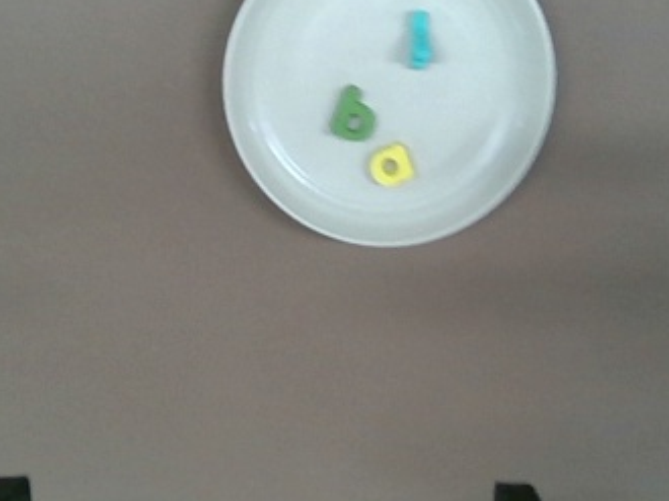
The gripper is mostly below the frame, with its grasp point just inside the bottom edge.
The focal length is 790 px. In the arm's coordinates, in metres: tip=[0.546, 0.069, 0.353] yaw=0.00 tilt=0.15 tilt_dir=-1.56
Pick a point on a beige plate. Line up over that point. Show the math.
Beige plate: pixel (276, 161)
Going straight down, the gripper lands at: (297, 163)
Gap right in the image ≈ -0.013 m
Gap up in the image ≈ 0.003 m
Image right, in the arm's axes = (cos(yaw), sin(yaw)) = (cos(0.00), sin(0.00)) = (1.000, 0.000)
Image up, in the arm's axes = (-sin(yaw), cos(yaw)) = (0.000, 1.000)
Move = gap right * image right + gap up * image up = -0.013 * (1.000, 0.000) + 0.003 * (0.000, 1.000) = (-0.013, 0.003) m
Target = tip + move = (0.546, 0.069) + (-0.013, 0.003) = (0.533, 0.072) m
Distance to move = sqrt((-0.013)^2 + 0.003^2) = 0.013 m
Lined up before the move (within 0.02 m)? 0.013 < 0.02, so yes
